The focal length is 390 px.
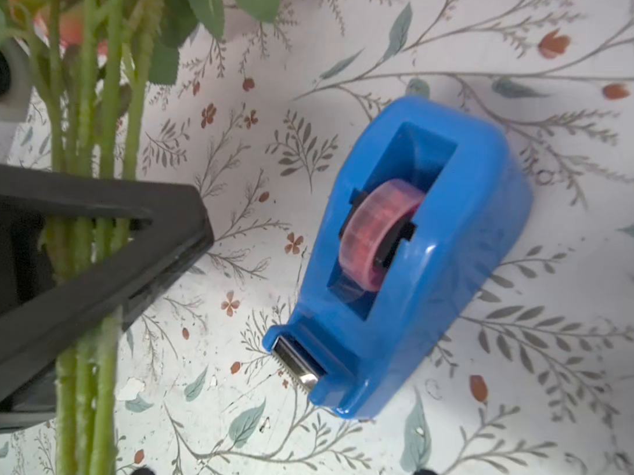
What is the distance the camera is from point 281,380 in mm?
203

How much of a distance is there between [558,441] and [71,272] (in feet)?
0.564

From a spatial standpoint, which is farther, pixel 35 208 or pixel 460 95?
pixel 460 95

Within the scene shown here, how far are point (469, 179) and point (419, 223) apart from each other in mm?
20

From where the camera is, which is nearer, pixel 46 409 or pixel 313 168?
pixel 46 409

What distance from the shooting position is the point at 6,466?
0.332 m

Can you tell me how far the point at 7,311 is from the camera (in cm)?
9.5

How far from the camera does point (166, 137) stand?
31.2 centimetres

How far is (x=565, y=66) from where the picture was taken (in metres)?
0.173

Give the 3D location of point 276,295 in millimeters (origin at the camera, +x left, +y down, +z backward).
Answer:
(24, 31, -219)

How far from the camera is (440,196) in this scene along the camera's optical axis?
0.442 feet

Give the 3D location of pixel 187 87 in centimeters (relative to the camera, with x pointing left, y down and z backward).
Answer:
(10.5, -11.0, -31.2)

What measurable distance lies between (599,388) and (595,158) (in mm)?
79

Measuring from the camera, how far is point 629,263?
5.70 inches

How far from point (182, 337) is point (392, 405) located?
0.481ft

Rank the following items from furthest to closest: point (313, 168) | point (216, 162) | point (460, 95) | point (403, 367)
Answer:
1. point (216, 162)
2. point (313, 168)
3. point (460, 95)
4. point (403, 367)

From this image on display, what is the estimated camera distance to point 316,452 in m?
0.183

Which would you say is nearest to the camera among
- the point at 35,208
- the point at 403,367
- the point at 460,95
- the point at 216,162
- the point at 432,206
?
the point at 35,208

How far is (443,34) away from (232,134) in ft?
0.455

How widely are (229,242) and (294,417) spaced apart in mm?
109

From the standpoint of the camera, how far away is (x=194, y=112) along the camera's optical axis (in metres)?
0.299

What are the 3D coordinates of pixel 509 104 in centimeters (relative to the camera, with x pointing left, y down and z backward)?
(-8.1, -5.2, -18.1)

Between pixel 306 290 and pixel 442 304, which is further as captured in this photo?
pixel 306 290
